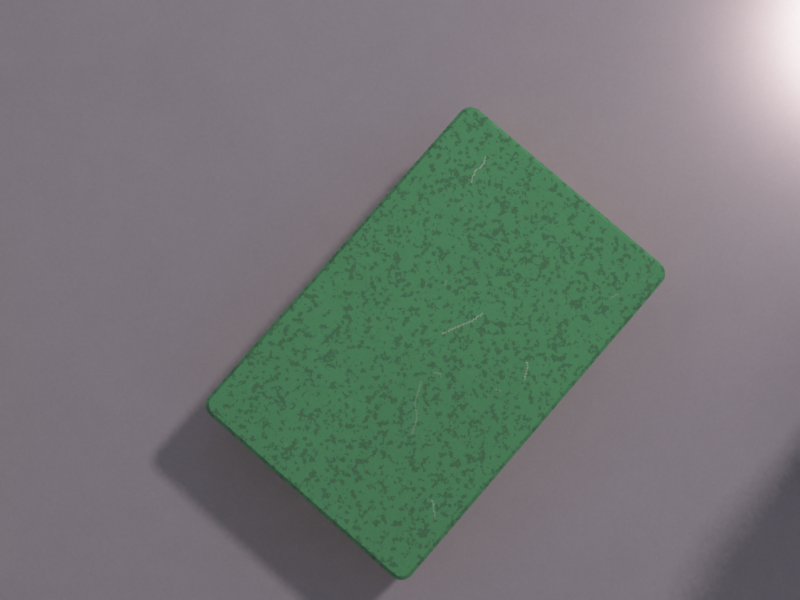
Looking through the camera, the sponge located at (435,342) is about 356 millimetres away.
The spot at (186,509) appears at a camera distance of 381 millimetres.
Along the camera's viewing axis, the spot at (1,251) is 389 millimetres out.
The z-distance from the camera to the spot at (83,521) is 380 millimetres.
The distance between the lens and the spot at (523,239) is 359 millimetres.
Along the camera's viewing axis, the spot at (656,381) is 384 millimetres out.
